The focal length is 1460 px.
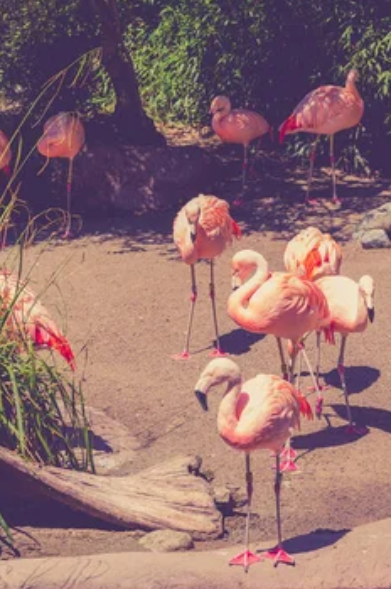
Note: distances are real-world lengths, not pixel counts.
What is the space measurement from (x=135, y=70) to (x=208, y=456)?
6.72 metres

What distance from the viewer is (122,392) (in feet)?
27.3

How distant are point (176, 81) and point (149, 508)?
6794 millimetres

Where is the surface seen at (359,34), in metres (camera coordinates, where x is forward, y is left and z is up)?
(11.86, -1.34, 2.12)

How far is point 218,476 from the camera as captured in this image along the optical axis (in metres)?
7.25

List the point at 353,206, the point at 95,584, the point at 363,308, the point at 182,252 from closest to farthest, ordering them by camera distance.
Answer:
the point at 95,584
the point at 363,308
the point at 182,252
the point at 353,206

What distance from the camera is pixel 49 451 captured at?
6.86 meters

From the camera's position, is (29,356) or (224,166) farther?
(224,166)

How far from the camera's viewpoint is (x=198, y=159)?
11782mm

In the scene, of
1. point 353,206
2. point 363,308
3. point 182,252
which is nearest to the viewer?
point 363,308

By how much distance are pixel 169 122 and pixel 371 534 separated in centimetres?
796

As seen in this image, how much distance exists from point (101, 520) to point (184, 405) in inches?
57.5

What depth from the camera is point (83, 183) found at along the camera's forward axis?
38.1 feet

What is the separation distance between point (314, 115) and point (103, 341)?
293 centimetres

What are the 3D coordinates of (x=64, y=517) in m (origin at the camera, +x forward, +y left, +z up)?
(6.83, 0.61, -1.03)

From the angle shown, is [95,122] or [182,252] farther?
[95,122]

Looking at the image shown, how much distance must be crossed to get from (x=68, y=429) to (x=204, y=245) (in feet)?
5.67

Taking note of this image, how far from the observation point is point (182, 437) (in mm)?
7702

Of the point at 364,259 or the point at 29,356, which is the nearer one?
the point at 29,356

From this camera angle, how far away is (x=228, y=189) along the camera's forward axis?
11.9 meters

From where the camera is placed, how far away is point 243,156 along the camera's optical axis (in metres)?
12.3

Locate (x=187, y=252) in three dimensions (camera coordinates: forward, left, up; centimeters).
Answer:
(884, 5, 26)

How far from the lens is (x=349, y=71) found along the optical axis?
37.7ft
